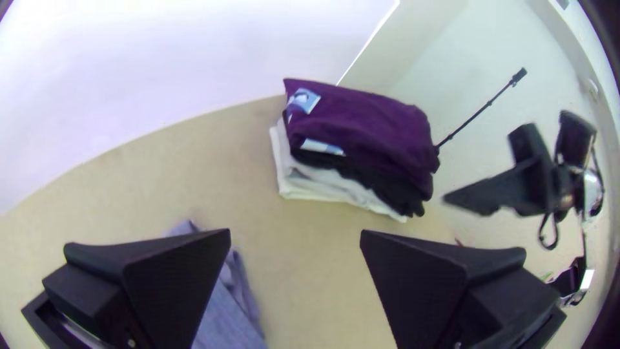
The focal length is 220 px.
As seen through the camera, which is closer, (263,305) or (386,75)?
(263,305)

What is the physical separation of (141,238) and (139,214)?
3.5cm

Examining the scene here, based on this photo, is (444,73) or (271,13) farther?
(444,73)

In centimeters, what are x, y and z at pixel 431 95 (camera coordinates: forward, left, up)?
(144.7, -108.8, 65.9)

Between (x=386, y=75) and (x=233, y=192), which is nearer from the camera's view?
(x=233, y=192)

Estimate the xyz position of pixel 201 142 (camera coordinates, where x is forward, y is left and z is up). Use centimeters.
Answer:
(35.9, 16.0, 6.2)

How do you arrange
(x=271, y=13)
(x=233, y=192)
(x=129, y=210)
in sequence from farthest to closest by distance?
(x=271, y=13), (x=233, y=192), (x=129, y=210)

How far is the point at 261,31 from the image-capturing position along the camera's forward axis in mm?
445

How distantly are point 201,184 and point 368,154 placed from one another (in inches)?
10.27

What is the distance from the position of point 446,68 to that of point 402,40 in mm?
657

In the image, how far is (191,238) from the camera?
0.075 m

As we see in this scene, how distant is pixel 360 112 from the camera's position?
346 mm

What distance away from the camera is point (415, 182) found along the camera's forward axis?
0.382m

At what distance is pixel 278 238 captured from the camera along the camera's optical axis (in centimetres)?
33.3

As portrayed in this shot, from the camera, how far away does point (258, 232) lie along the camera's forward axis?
0.324 meters

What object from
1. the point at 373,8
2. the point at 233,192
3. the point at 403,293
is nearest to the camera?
the point at 403,293

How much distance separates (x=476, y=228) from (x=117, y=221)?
200.7 cm

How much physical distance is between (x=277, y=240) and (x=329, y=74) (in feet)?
2.417

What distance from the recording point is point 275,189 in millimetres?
376

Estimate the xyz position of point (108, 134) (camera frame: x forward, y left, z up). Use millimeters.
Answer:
(355, 407, 96)

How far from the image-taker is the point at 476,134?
122.4 cm

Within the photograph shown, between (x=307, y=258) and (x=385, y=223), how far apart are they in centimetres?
20.9

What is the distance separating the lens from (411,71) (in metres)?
1.472
